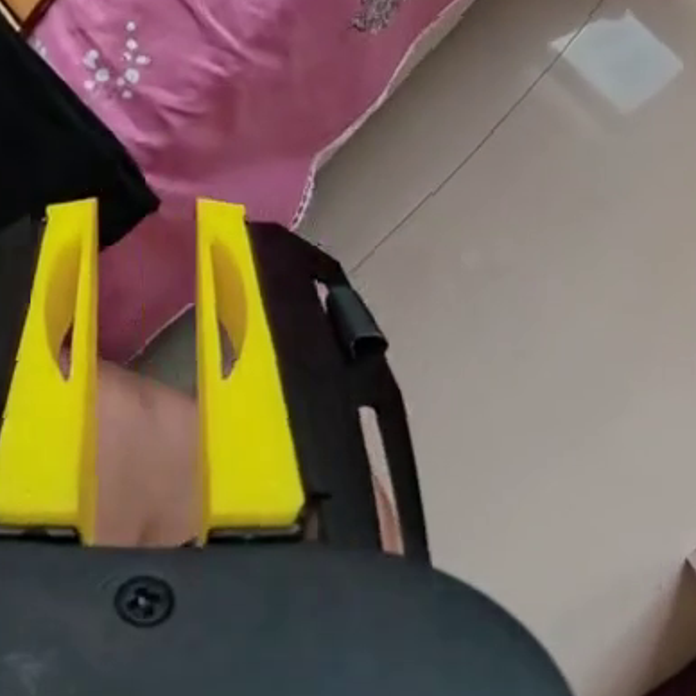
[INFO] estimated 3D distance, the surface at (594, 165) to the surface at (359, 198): 12.4 in
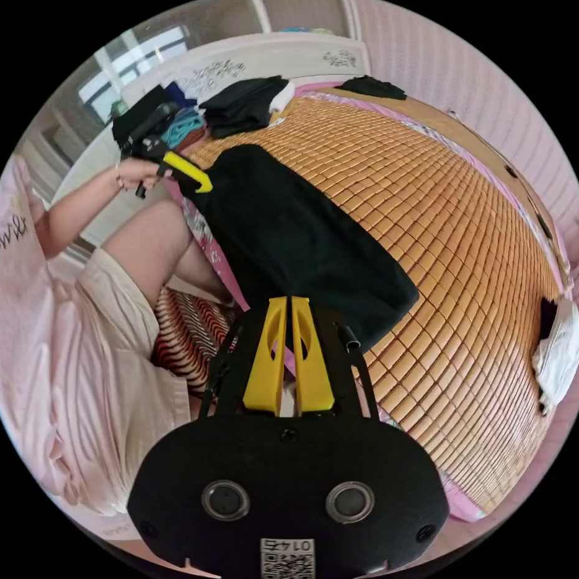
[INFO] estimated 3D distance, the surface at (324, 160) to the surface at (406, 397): 21.0 in
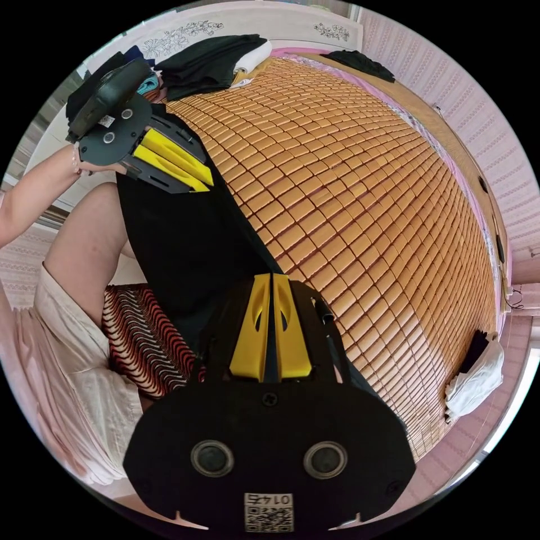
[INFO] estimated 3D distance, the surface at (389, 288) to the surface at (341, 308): 4.0 in
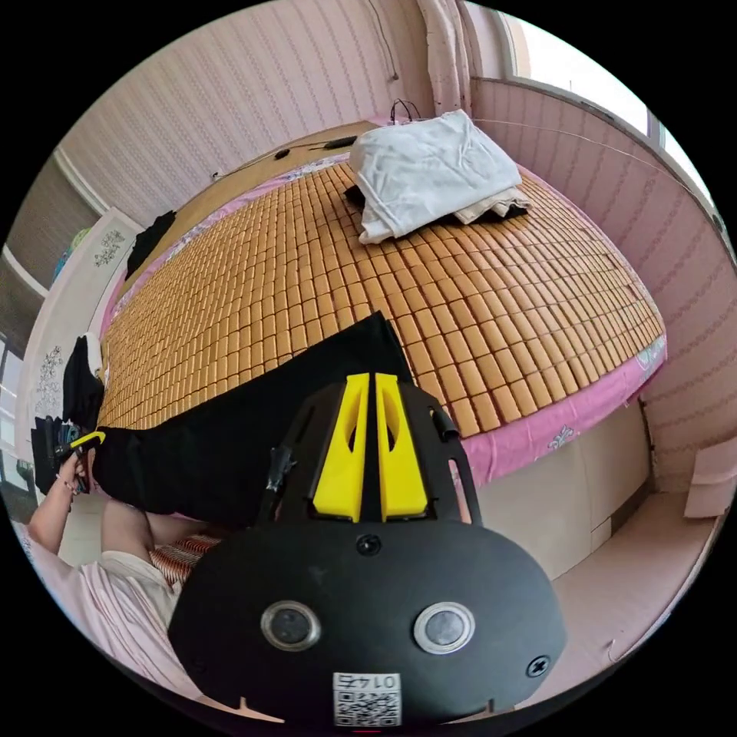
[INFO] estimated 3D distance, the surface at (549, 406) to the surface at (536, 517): 27.8 in
